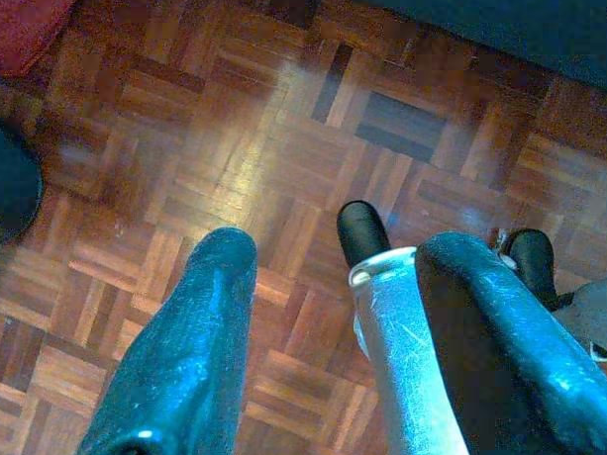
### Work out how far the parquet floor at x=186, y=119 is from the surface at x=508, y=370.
678 millimeters

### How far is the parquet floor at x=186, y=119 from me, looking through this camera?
667 millimeters

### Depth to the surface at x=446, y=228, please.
653 millimeters

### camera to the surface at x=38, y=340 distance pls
725 millimeters

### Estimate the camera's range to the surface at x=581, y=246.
640 millimeters

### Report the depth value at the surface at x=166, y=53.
660 millimeters

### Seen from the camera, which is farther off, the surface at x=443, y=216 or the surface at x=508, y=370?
The surface at x=443, y=216

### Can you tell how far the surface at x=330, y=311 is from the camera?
680 millimeters

